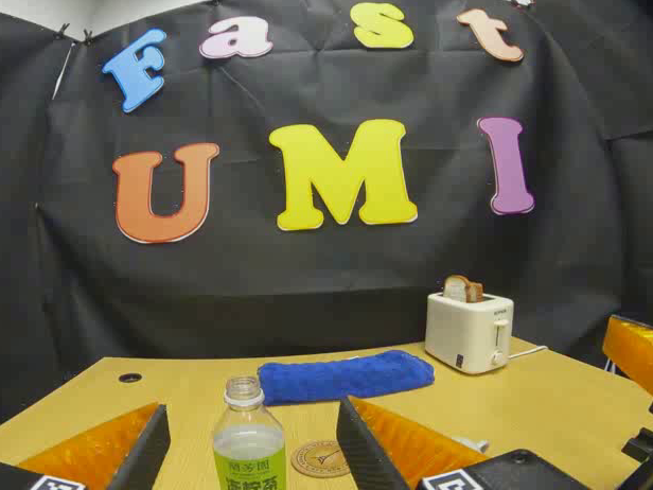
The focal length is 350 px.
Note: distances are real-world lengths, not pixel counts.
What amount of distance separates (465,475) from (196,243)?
74.5 cm

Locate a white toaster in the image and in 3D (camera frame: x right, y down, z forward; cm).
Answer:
(469,330), at (28.0, 17.4, 58.3)

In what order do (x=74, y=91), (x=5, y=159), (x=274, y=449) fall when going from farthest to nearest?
(x=74, y=91) > (x=5, y=159) > (x=274, y=449)

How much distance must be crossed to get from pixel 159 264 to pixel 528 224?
954mm

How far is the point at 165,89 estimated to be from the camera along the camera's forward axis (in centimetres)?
77.6

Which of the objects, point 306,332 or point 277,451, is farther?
point 306,332

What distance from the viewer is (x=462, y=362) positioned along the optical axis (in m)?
0.588

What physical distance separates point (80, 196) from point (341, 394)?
81.6cm

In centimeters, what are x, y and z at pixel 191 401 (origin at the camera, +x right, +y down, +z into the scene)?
(-21.9, 30.6, 48.2)

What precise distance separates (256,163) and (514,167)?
0.687 metres

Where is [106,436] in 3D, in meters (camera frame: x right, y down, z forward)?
(-0.078, 0.083, 0.086)

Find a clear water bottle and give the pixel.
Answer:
(249, 460)

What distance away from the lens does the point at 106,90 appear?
759mm

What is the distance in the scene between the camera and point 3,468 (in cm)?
3.8

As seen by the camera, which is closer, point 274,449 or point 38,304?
point 274,449

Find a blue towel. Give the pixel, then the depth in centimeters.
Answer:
[346, 375], 56.8 centimeters

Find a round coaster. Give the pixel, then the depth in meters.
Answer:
(320, 458), 0.329 meters

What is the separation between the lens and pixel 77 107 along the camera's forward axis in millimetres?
728

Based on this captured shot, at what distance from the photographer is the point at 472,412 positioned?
1.423 feet

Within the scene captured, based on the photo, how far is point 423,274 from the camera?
79.2cm

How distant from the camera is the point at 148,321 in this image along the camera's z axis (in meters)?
0.708
